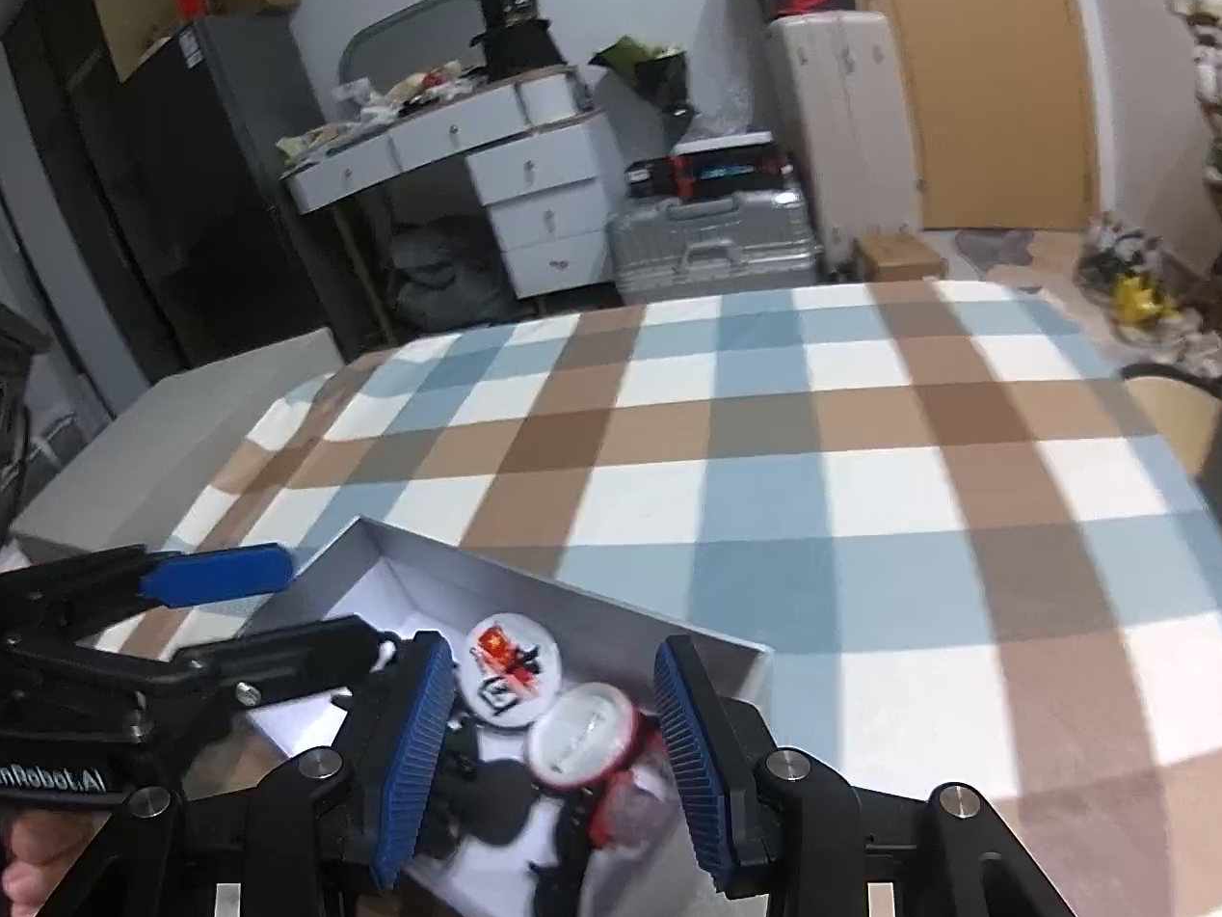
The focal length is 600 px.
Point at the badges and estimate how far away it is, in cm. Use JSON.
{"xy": [516, 670], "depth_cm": 20.9}
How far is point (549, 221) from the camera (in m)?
1.521
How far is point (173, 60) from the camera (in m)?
1.261
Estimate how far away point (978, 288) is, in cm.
38.0
